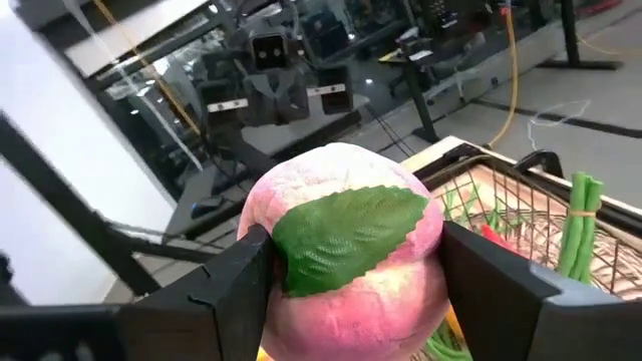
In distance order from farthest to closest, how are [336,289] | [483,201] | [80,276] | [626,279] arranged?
[80,276]
[483,201]
[626,279]
[336,289]

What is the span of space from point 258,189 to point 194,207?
0.991m

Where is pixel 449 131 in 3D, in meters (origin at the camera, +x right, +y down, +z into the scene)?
(1.030, -0.405, 2.734)

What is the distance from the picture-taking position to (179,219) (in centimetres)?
107.6

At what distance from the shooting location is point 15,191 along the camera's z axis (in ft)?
7.879

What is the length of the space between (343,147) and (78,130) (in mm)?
3715

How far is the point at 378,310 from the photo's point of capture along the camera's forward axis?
0.286ft

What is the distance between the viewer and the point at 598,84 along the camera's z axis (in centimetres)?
230.8

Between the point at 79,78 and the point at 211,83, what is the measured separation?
369.7 cm

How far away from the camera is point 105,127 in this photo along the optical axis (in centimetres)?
328.6

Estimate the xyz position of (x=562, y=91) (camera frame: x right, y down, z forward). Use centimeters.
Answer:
(179.4, -67.5, 246.0)

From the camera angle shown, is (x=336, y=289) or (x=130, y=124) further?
(x=130, y=124)

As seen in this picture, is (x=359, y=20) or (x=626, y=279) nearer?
(x=626, y=279)

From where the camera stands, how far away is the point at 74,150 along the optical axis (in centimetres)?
288.1

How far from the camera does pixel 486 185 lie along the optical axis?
2.010ft

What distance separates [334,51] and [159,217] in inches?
104.29

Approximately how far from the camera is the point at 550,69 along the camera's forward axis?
2859mm
